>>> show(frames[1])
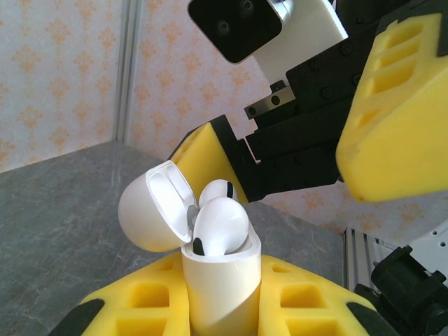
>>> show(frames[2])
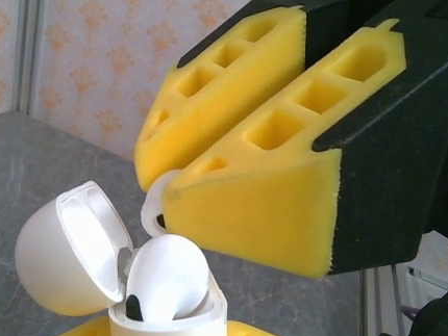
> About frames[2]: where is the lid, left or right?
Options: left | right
left
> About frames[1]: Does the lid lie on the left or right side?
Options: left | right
left
